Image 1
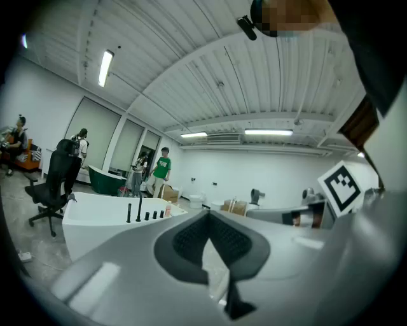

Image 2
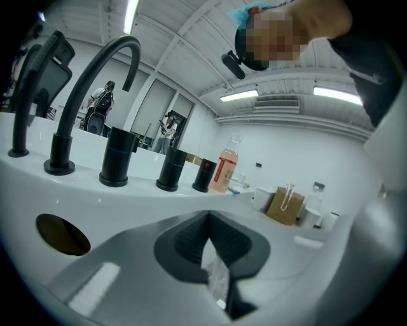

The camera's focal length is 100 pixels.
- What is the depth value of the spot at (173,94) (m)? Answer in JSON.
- {"answer_m": 2.70}
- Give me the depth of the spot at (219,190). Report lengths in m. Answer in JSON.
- {"answer_m": 0.29}
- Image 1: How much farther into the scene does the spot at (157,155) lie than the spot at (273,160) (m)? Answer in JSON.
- {"answer_m": 0.94}
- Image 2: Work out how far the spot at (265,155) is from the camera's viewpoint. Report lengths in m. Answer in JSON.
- {"answer_m": 2.54}
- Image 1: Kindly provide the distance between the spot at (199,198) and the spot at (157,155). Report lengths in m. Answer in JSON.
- {"answer_m": 2.44}
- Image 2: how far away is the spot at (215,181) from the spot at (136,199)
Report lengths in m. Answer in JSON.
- {"answer_m": 0.22}
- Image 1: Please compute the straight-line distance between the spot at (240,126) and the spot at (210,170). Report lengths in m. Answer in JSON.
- {"answer_m": 2.08}
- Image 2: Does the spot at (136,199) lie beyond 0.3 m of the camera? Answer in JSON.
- {"answer": false}
